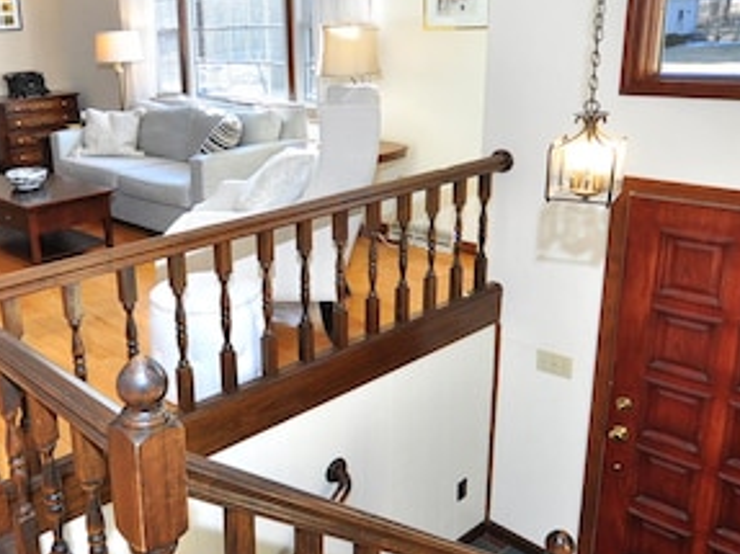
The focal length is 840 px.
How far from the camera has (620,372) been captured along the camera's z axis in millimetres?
3900

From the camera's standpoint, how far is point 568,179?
3.42 m

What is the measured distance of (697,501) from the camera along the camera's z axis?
12.4 ft

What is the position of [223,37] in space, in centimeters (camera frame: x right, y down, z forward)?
(-128, -204, 725)

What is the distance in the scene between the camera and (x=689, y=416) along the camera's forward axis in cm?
374

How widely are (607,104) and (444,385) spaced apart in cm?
142

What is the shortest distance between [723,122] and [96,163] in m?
4.79

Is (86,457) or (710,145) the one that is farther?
(710,145)

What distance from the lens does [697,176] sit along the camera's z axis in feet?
11.3

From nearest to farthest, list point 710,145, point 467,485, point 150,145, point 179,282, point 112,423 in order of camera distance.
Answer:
point 112,423
point 179,282
point 710,145
point 467,485
point 150,145

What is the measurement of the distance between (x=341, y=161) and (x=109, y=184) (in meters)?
3.14

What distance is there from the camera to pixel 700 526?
12.5 feet

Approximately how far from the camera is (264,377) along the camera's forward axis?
10.4 ft

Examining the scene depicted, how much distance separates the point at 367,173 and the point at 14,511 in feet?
7.53

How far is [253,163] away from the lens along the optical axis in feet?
19.9

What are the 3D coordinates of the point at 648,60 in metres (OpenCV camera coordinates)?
(1.04, -0.82, 3.49)

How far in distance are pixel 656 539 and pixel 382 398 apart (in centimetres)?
139

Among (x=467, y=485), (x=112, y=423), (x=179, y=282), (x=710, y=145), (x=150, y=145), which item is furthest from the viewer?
(x=150, y=145)

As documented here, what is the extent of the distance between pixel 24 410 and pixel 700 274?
8.88ft

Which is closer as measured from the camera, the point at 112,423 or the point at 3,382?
the point at 112,423

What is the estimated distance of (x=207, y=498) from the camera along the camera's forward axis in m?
1.48

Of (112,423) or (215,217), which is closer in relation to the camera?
(112,423)

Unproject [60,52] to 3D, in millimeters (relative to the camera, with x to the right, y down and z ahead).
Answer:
(-3430, -2477, 9101)
